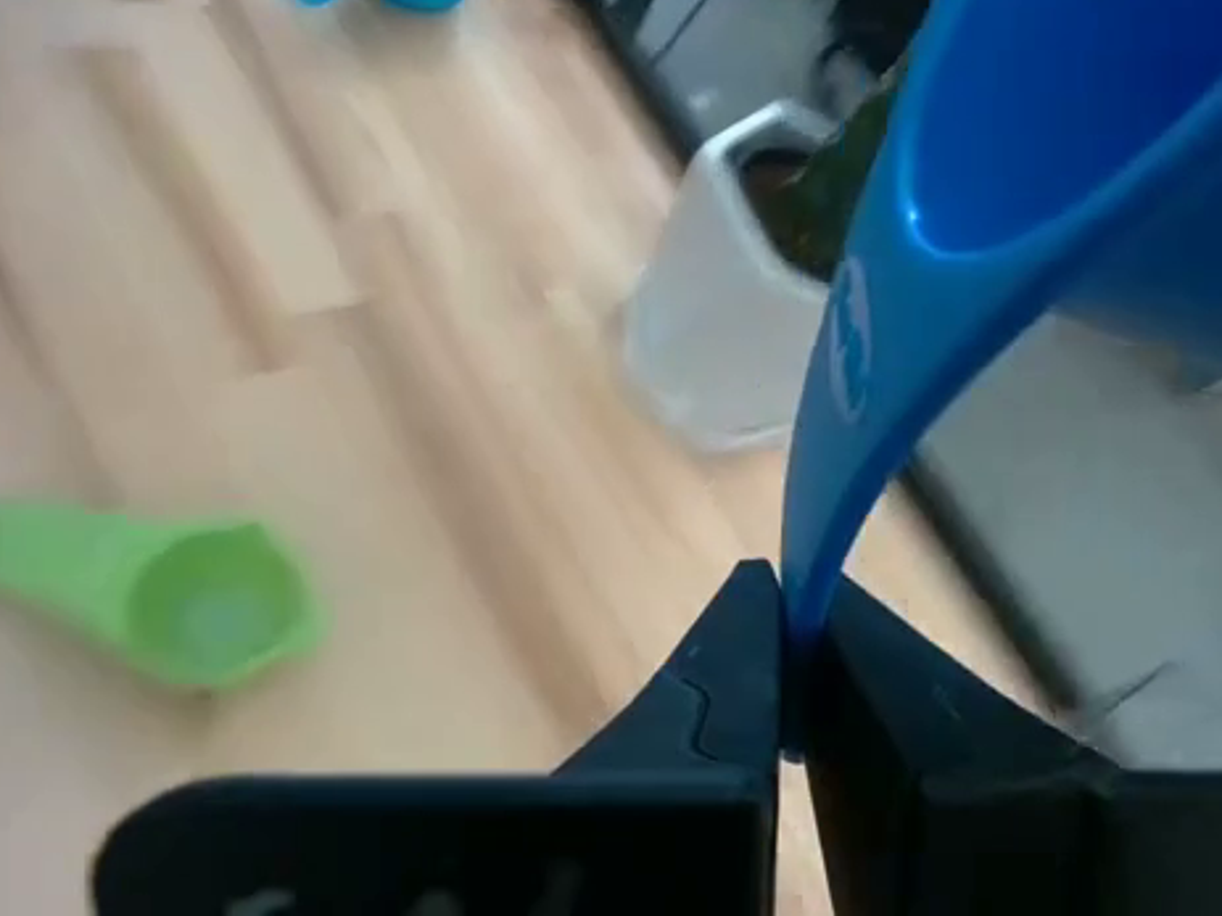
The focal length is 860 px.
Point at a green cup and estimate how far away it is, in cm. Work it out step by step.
Location: (180, 595)
Edge pixels: (112, 654), (125, 517)
Apparent size = sqrt((125 - 112)^2 + (654 - 517)^2) = 138 px
True size ≈ 5.1 cm
Depth = focal length * true size / apparent size = 860 * 5.1 / 138 = 31.8 cm
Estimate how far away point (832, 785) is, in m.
0.082
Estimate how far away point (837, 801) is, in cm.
8.2
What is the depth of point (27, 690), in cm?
29.6
